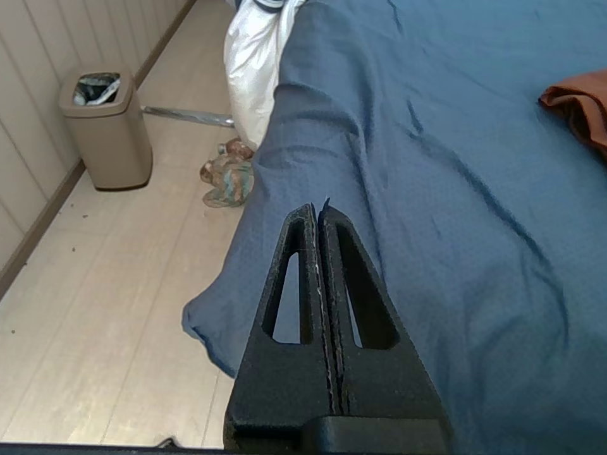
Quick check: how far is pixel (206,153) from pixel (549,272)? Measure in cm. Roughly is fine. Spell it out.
One hundred five centimetres

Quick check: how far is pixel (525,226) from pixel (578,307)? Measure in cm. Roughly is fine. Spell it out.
Nine centimetres

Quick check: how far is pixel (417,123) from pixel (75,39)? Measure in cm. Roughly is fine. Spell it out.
One hundred two centimetres

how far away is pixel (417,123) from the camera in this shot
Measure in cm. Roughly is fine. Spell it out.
Fifty-one centimetres

